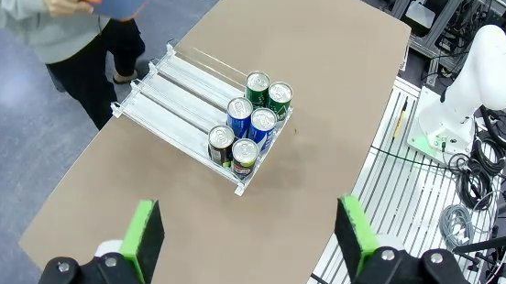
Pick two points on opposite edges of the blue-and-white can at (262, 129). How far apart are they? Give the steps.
Real size ≈ 4.7 cm
Edge pixels: (250, 128), (274, 131)
Apparent size = √((274 − 250)² + (131 − 128)²) = 24 px
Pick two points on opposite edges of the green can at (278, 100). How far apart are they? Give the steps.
Real size ≈ 4.8 cm
Edge pixels: (267, 99), (290, 103)
Apparent size = √((290 − 267)² + (103 − 99)²) = 23 px
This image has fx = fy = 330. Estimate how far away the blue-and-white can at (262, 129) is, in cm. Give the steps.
Depth = focal length × real size ÷ apparent size = 330 × 4.7 ÷ 24 = 64.6 cm
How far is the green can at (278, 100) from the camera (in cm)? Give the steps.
Depth = focal length × real size ÷ apparent size = 330 × 4.8 ÷ 23 = 68.9 cm
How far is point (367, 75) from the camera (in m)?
0.903
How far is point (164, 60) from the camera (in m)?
0.869
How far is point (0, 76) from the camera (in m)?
1.828
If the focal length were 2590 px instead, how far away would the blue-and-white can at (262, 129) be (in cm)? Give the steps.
Depth = focal length × real size ÷ apparent size = 2590 × 4.7 ÷ 24 = 507.2 cm
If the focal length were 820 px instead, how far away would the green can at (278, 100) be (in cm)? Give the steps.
Depth = focal length × real size ÷ apparent size = 820 × 4.8 ÷ 23 = 171.1 cm
